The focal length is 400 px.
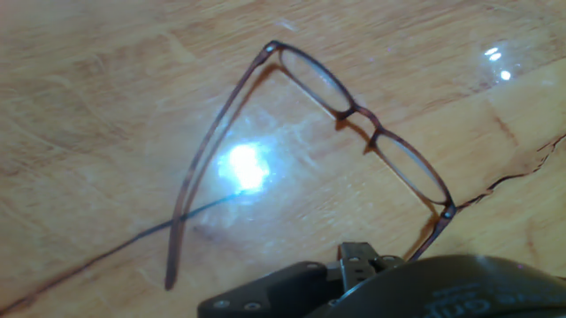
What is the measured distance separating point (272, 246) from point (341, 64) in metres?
0.113

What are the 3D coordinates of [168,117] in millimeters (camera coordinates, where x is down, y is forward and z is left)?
(-24, 225, 67)

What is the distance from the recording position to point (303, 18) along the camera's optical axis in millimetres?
240

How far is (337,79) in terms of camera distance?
0.235 metres

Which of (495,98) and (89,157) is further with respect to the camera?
(495,98)

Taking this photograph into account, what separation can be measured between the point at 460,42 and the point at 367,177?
10.3cm

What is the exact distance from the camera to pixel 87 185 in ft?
0.707

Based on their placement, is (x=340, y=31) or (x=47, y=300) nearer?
(x=47, y=300)

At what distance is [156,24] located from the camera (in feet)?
0.765

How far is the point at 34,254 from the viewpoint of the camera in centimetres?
20.8

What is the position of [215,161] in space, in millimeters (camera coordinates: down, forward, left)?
(0, 222, 41)

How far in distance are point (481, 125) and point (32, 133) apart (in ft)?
0.832

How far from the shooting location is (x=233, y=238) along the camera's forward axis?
216 millimetres

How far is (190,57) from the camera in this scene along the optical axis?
0.231 m

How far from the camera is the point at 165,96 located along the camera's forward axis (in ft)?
0.743

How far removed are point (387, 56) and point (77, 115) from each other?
0.181 m

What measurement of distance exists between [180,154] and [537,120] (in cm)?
21.0

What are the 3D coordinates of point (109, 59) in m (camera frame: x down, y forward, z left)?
(-0.057, 0.228, 0.102)

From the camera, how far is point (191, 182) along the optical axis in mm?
220

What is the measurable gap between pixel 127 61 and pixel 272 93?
3.31 inches

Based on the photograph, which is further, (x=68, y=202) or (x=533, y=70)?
(x=533, y=70)
